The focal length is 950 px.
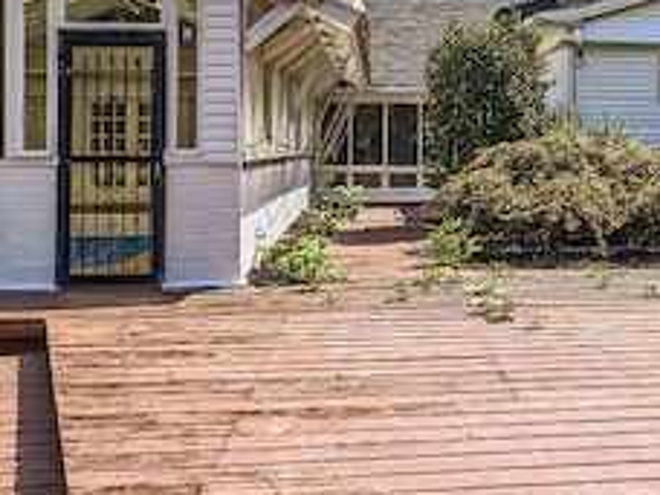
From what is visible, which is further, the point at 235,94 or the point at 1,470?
the point at 235,94

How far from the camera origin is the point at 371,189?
57.7ft

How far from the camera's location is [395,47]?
18.2m

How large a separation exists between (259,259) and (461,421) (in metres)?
5.48

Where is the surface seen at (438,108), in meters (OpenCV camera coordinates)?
(1.56, -1.99, 13.50)

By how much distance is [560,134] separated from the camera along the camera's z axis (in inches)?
427

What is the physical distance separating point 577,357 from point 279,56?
21.3ft

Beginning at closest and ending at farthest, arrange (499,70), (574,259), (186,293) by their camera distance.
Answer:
(186,293), (574,259), (499,70)

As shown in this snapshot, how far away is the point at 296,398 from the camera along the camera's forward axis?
4.53 m

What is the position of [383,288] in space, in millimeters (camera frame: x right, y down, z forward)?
(448, 310, 7636)

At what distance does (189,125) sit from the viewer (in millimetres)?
7992

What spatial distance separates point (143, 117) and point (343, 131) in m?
9.61

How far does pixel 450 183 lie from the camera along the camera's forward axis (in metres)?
10.7

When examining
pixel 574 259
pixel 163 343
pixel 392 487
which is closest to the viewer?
pixel 392 487

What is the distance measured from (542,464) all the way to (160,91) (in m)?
5.40

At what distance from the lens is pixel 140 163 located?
317 inches

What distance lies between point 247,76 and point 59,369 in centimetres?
418

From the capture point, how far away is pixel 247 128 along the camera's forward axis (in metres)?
8.78

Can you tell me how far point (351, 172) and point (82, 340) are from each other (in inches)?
464

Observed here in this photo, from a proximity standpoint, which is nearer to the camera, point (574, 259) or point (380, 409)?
point (380, 409)

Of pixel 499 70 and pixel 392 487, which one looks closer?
pixel 392 487

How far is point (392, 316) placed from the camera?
6372 millimetres

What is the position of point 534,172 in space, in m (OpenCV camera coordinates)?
(2.26, -0.83, 10.35)
